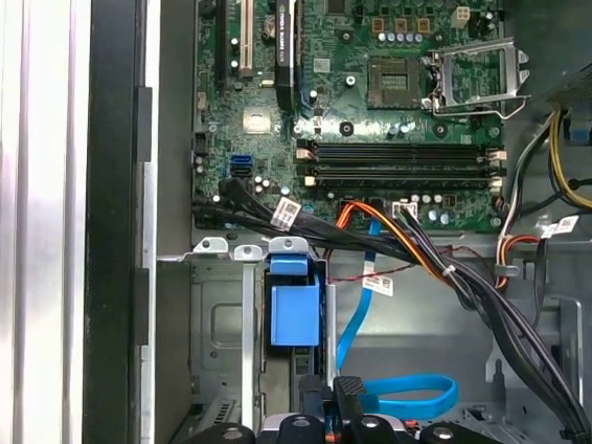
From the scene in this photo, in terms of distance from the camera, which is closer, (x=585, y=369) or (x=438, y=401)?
(x=438, y=401)

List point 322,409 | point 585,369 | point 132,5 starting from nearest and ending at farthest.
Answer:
1. point 322,409
2. point 132,5
3. point 585,369

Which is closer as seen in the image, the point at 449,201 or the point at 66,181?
the point at 449,201

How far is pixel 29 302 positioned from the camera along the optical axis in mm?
341

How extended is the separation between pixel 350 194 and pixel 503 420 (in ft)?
0.707

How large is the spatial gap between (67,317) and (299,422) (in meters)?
0.295

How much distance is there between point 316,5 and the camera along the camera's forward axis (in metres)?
0.339

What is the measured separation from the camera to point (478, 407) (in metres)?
0.330

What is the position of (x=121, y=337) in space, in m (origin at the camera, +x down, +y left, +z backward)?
(0.046, 0.070, -0.165)

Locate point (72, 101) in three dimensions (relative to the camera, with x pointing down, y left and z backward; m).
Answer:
(-0.102, 0.189, -0.354)

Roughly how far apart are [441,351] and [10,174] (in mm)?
387

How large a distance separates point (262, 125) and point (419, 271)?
0.574 ft

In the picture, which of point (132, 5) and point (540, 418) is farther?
point (540, 418)

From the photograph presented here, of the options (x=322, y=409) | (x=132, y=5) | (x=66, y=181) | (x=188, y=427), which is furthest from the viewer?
(x=66, y=181)

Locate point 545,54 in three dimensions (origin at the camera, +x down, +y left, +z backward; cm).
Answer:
(-11.6, -17.3, -28.6)

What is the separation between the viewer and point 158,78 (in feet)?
0.589

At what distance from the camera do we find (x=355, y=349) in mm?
336

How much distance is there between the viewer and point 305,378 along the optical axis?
6.24 inches

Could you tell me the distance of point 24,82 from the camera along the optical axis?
0.355m

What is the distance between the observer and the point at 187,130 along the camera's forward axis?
0.317m

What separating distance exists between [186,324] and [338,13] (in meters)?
0.274

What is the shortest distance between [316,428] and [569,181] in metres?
0.328

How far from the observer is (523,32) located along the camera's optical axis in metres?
0.313
